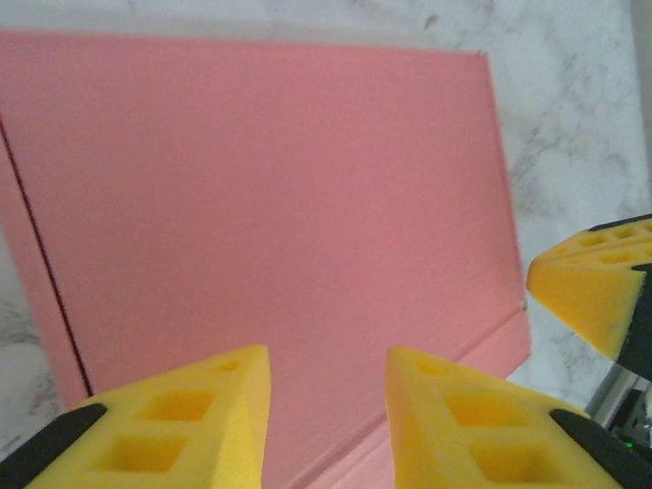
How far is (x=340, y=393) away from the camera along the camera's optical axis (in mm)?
164

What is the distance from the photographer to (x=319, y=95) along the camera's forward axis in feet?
0.538

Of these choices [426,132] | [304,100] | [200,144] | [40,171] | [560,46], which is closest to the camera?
[40,171]

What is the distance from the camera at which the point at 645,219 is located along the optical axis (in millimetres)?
169

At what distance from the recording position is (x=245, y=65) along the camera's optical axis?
14.3 centimetres

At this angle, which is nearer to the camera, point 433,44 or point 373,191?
point 373,191

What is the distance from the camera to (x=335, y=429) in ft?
0.528

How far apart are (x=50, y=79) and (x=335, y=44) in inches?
4.35

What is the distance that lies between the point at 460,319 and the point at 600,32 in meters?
0.364

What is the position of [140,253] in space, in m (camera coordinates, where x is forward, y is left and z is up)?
(0.118, 0.055, -0.003)

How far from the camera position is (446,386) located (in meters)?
0.071

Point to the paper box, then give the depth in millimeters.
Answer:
(265, 204), 146 millimeters

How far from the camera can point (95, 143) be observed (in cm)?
11.2

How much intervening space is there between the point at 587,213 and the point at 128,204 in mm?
379

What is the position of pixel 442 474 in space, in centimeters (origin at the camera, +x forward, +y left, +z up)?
(5.3, -1.6, -3.1)

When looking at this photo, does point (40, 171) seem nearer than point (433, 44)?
Yes

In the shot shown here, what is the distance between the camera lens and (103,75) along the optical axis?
0.114 meters

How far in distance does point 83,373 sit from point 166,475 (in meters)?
0.076
